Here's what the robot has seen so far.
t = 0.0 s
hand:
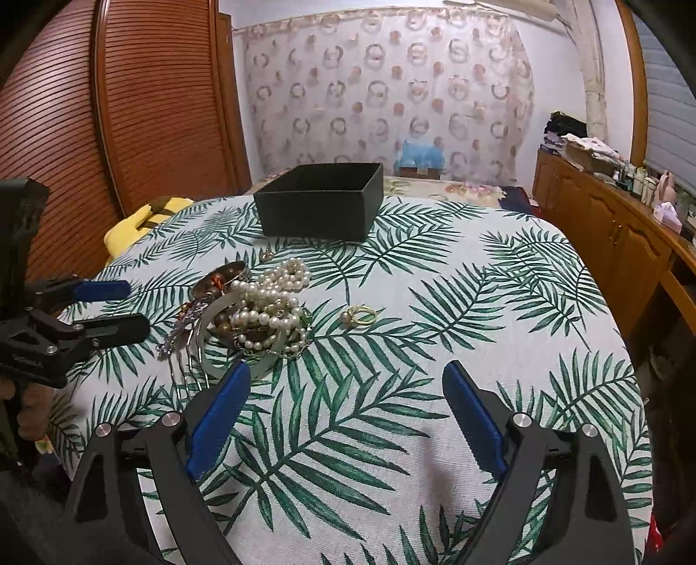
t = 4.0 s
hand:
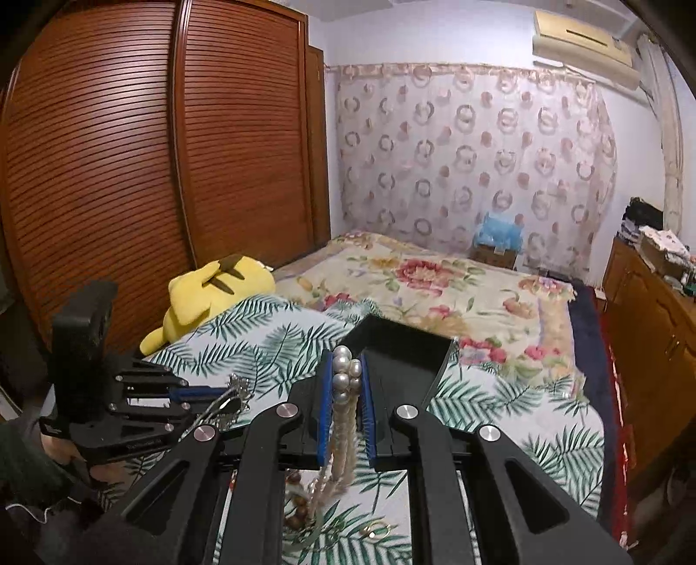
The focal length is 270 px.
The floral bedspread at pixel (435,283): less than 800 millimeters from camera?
no
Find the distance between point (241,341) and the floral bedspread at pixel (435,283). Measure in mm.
930
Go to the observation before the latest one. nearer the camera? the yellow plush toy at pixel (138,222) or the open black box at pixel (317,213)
open black box
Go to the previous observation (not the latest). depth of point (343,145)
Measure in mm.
1949
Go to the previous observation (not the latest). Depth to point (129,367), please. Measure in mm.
167
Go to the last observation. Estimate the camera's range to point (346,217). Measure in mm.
2449
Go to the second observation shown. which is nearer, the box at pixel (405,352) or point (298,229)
box at pixel (405,352)
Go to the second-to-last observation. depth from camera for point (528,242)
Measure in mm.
265
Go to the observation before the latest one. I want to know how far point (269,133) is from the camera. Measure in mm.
1981
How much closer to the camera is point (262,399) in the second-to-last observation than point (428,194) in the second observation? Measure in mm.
1804
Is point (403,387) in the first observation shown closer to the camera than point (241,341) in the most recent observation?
yes
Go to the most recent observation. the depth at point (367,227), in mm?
2374
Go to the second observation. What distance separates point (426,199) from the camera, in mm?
1981
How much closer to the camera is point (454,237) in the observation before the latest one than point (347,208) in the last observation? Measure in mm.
2123
